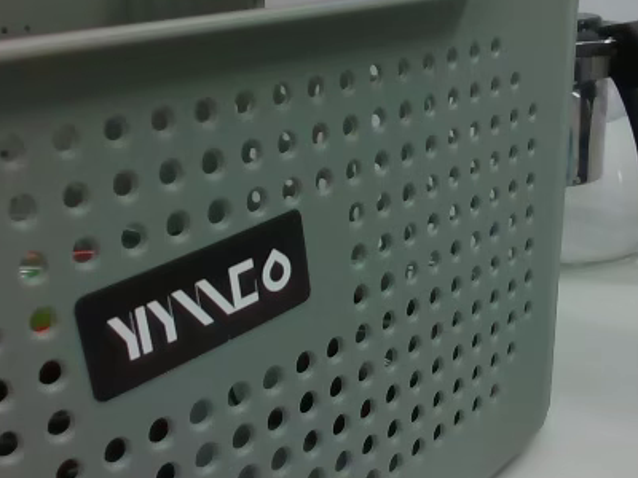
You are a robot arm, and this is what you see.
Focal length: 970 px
Input: From this vantage point, how far off is the point at [541, 215] (cm)?
Output: 29.7 centimetres
Input: What is the true 3D distance from the point at [541, 215] to the point at [399, 97] (cm)?
Output: 8.5 centimetres
Input: Say the depth of the point at [297, 90]. Measure in cm.
Output: 20.6 centimetres
Input: Estimate the camera's range to the point at [434, 419]. Measure in cm.
Output: 26.6 centimetres
